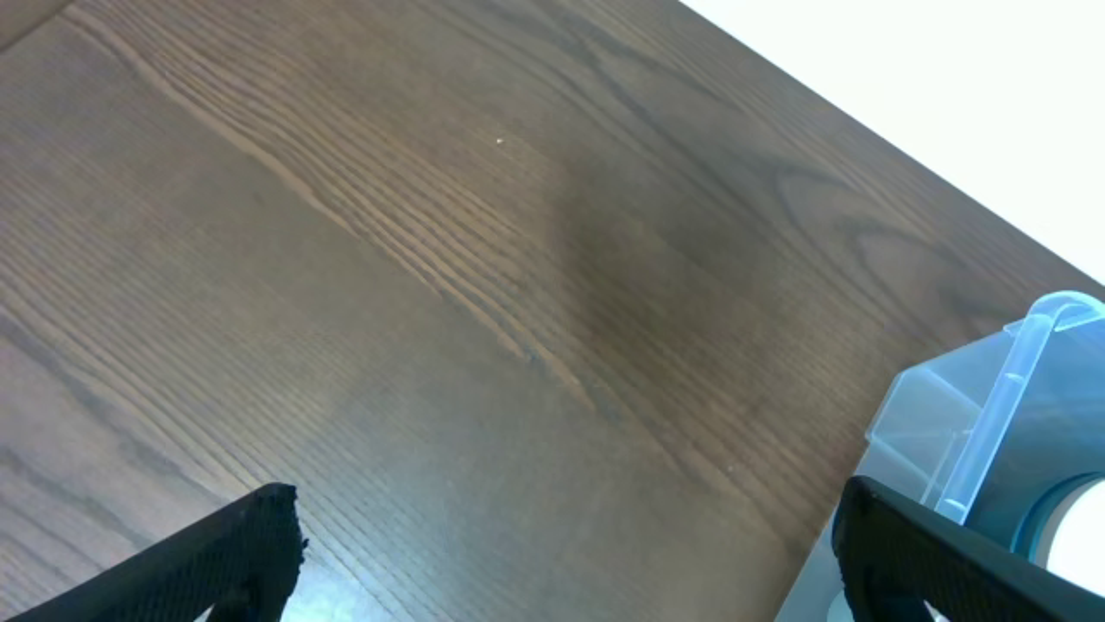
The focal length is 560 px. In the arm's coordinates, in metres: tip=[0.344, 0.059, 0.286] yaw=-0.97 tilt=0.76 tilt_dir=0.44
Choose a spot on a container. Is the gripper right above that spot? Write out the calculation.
Container: pixel (988, 429)
Where the gripper would land: (487, 488)
Error right in the image: about 0.252 m
Error up in the image: about 0.031 m
Image right, in the arm's axes = (cos(yaw), sin(yaw)) = (cos(-0.97), sin(-0.97)) = (0.565, -0.825)
Image up, in the arm's axes = (-sin(yaw), cos(yaw)) = (0.825, 0.565)
Move = error right * image right + error up * image up = 0.252 * (0.565, -0.825) + 0.031 * (0.825, 0.565) = (0.168, -0.190) m
Goal = tip + move = (0.344, 0.059) + (0.168, -0.190) = (0.512, -0.131) m
Distance to move = sqrt(0.168^2 + (-0.190)^2) = 0.254 m
Lined up (within 0.02 m)? 0.254 >= 0.02, so no
